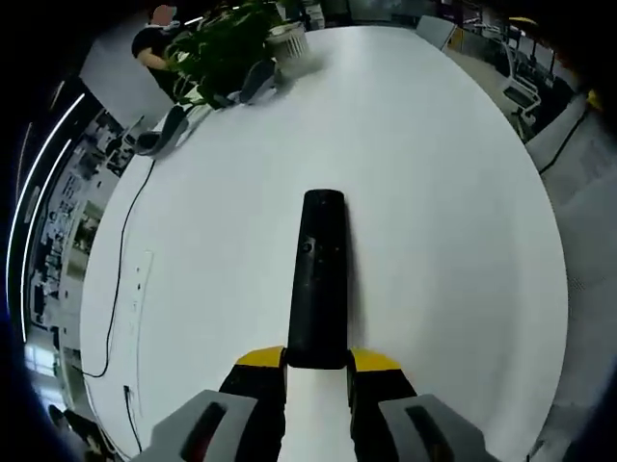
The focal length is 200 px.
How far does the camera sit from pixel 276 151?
0.245m

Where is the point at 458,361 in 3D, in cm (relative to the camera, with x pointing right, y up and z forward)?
(11.5, -9.5, 11.9)

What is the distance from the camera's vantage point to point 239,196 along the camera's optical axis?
0.756ft

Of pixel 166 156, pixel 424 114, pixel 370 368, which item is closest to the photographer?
pixel 370 368

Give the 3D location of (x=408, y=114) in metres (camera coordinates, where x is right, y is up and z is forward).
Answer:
(0.128, 0.189, 0.225)

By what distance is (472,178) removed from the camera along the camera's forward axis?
171 mm

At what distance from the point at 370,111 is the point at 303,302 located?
0.272m

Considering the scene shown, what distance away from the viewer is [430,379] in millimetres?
120

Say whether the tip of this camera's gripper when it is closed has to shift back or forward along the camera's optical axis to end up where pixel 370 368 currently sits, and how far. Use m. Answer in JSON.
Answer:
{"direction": "back", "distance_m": 0.043}

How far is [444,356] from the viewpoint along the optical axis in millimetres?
124

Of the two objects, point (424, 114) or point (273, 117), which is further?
point (273, 117)

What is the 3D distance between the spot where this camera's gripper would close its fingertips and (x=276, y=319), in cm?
5.8

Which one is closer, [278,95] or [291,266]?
[291,266]

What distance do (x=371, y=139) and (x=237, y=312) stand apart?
24.5 centimetres

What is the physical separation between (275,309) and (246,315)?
3.1 centimetres

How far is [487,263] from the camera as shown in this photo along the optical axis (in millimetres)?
140

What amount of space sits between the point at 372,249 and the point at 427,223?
0.059 meters

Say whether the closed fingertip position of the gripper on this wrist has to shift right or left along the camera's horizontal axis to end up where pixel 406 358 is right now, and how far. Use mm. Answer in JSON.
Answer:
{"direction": "right", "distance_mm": 72}

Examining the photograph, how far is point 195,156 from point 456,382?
1.594ft

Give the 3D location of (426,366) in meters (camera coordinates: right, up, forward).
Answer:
(0.086, -0.095, 0.126)

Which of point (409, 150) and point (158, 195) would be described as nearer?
point (409, 150)

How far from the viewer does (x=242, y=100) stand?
1.013 ft

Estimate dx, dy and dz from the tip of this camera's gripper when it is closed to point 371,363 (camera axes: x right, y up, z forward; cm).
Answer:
(2.8, -0.6, -3.9)

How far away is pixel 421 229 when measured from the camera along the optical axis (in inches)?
6.57

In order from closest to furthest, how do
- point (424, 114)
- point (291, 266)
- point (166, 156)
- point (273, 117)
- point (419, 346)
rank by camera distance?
point (419, 346) → point (291, 266) → point (424, 114) → point (273, 117) → point (166, 156)

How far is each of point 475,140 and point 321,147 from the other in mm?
216

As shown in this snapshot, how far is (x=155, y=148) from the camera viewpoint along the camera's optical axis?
1.069 feet
